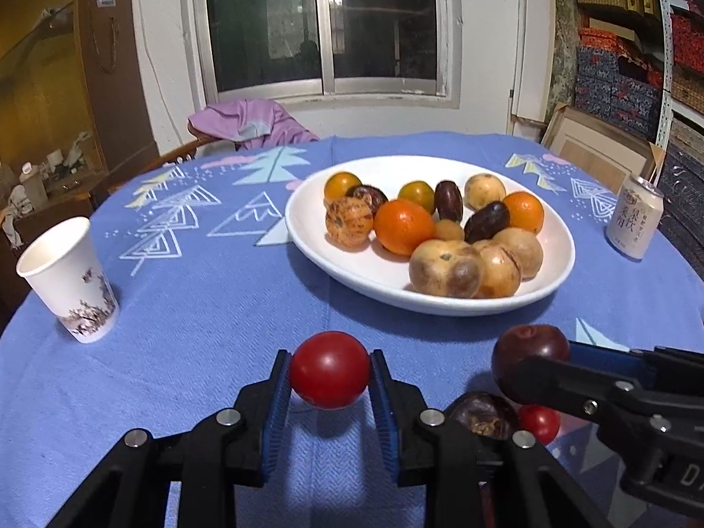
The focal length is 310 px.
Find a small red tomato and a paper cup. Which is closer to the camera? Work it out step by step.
Small red tomato: pixel (329, 368), depth ≈ 10.5 cm
Paper cup: pixel (67, 262), depth ≈ 15.3 cm
Compare the depths: 10.5 < 15.3
Answer: small red tomato
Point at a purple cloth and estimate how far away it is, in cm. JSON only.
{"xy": [253, 124], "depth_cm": 90.8}
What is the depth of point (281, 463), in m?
0.134
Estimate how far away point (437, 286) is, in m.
0.161
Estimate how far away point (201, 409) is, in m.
0.156
